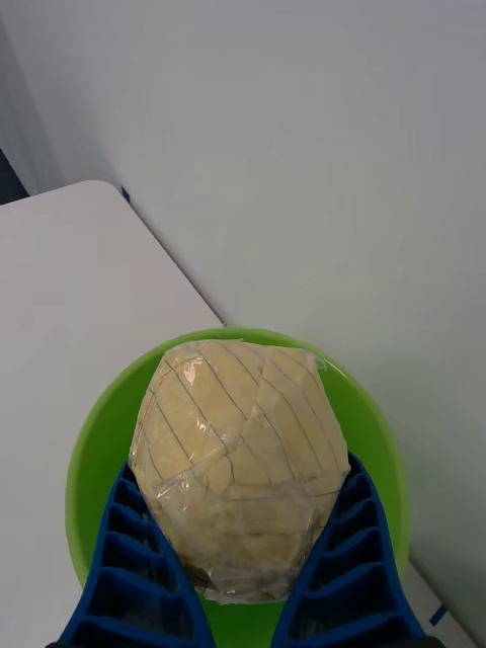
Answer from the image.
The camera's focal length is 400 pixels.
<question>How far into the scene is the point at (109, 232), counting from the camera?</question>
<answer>57.9 cm</answer>
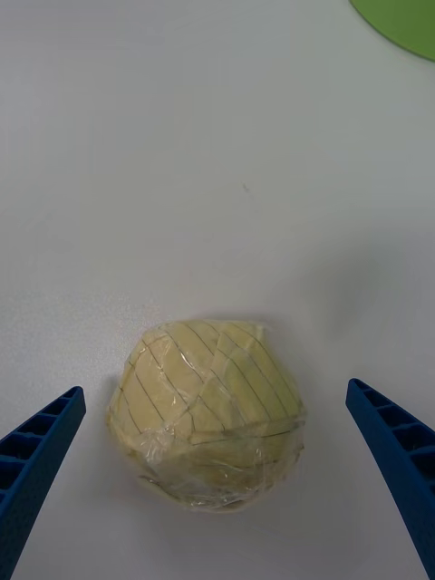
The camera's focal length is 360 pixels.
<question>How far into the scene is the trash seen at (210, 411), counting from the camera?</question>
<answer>10.0 cm</answer>
